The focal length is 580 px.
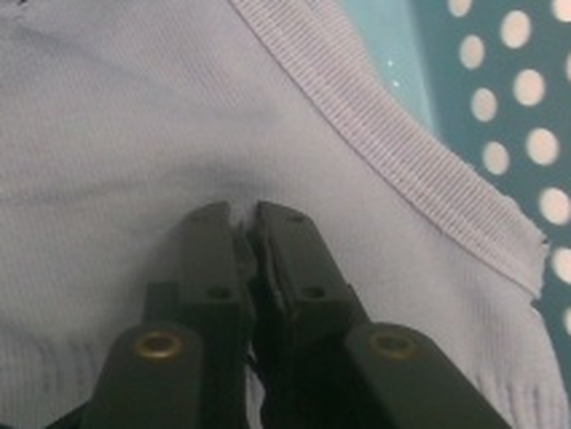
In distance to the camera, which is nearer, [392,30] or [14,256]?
[14,256]

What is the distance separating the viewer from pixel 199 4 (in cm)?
14.2

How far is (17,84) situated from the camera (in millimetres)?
120

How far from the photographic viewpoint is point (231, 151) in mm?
137

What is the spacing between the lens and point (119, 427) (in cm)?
5.6

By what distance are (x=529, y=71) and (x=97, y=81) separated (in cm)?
10.5

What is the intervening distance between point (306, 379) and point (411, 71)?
13.2cm

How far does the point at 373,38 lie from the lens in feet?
0.61

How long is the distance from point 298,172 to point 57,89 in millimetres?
60

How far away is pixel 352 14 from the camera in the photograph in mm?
183

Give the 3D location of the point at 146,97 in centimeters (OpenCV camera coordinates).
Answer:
(-3.3, -2.7, 13.4)

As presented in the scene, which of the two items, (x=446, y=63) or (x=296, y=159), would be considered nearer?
(x=296, y=159)

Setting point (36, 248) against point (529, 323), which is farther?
point (529, 323)

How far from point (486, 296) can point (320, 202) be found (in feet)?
0.16

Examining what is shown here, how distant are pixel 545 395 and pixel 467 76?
86mm

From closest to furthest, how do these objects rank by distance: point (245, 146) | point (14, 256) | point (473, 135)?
point (14, 256) → point (245, 146) → point (473, 135)

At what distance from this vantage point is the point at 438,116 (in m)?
0.19

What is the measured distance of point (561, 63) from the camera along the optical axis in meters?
0.15

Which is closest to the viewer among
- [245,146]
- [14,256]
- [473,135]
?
[14,256]

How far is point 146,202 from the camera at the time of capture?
0.419 feet

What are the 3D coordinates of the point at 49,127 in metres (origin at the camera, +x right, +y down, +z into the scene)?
(-0.051, -0.019, 0.119)

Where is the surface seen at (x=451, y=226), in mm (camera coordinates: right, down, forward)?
(41, 3, 158)

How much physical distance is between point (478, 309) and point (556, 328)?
18 mm
